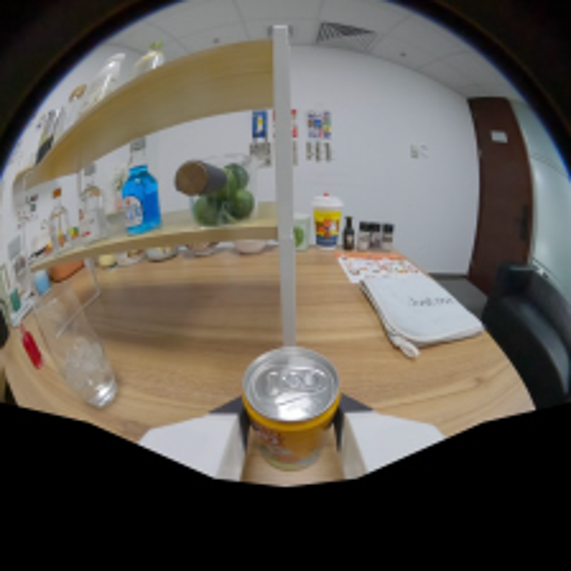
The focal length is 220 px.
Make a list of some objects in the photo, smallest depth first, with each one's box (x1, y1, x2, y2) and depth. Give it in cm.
- glass jar: [176, 155, 260, 227], 14.4 cm
- blue liquid bottle: [122, 138, 161, 235], 16.3 cm
- wooden shelf: [31, 201, 278, 270], 17.5 cm
- white fabric pouch: [362, 273, 484, 357], 29.3 cm
- spice jar: [382, 224, 395, 252], 58.4 cm
- spice jar: [370, 222, 382, 250], 59.2 cm
- spice jar: [357, 222, 370, 252], 60.0 cm

